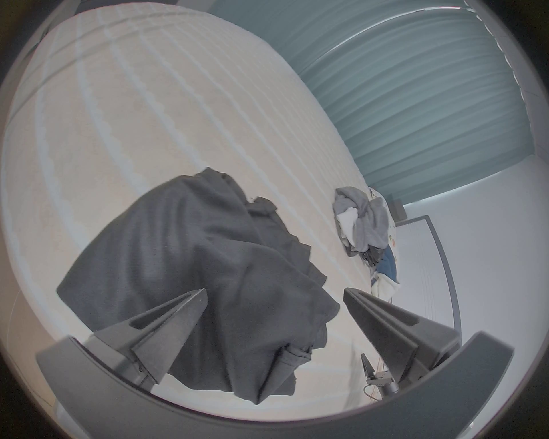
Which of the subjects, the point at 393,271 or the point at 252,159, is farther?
the point at 393,271

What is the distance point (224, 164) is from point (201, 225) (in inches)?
4.25

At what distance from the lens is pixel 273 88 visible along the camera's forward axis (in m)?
0.401

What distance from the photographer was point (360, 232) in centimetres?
35.6

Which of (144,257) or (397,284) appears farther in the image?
(397,284)

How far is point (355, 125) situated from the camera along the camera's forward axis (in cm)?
112.8

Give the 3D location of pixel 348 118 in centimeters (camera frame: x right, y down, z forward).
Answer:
(69.4, -93.1, 111.7)

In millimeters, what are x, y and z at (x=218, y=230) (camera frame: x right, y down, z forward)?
(-57, 11, 150)

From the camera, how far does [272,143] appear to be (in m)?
0.292

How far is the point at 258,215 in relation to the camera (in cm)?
19.3

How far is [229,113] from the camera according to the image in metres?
0.228

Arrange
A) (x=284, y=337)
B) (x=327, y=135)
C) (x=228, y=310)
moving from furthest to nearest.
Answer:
(x=327, y=135), (x=284, y=337), (x=228, y=310)

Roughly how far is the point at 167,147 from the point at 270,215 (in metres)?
0.158

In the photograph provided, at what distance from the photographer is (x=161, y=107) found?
142mm

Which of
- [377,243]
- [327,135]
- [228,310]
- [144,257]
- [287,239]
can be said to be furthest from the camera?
[327,135]

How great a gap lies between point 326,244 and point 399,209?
1.498 meters

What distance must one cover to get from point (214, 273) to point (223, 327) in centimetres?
6.2

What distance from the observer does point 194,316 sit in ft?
0.245

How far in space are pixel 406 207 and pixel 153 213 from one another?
6.259ft

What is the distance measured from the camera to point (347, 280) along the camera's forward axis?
0.367 meters

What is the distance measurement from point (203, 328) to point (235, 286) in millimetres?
52

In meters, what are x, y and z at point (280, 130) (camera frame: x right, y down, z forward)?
(0.018, -0.219, 0.333)

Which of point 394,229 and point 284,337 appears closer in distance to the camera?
point 284,337
